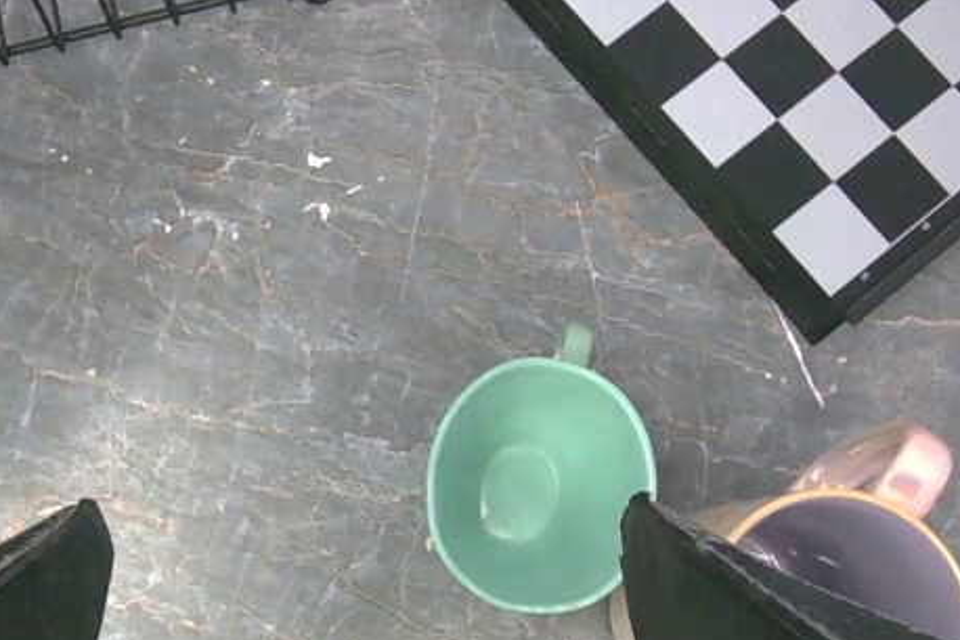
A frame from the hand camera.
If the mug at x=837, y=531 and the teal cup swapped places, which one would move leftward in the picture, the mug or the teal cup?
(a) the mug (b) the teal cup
(a) the mug

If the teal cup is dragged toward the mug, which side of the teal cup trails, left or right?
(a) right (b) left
(b) left

